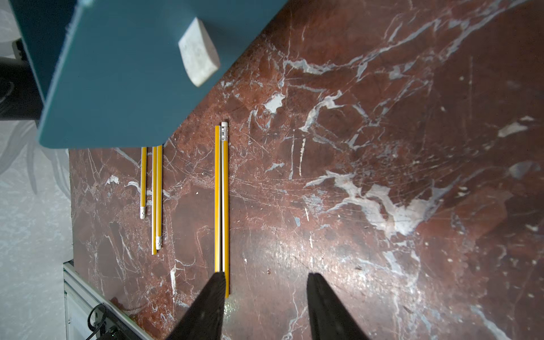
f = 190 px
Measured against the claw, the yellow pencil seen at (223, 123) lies left.
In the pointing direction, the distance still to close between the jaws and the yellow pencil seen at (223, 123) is 146 millimetres.
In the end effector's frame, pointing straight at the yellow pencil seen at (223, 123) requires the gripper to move up.
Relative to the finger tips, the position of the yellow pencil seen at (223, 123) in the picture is higher.
